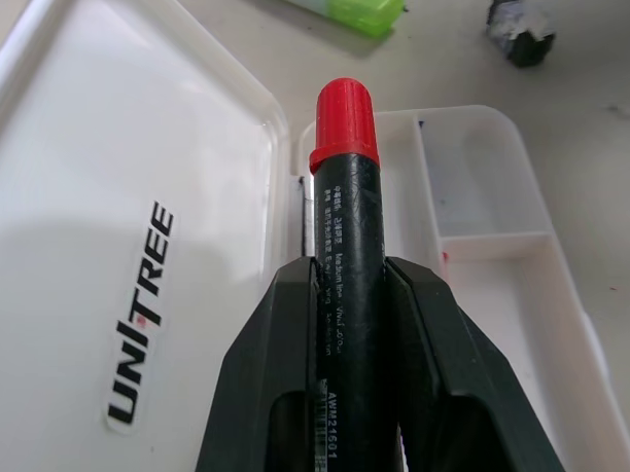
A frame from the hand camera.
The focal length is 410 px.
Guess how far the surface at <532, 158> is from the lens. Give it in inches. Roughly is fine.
The surface at <532, 158> sits about 6 inches away.

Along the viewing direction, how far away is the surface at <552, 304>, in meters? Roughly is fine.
Estimated at 0.13 meters.

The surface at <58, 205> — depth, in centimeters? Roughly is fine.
Roughly 9 centimeters.

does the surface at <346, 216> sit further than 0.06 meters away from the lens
Yes.

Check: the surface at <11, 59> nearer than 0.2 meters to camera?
Yes.

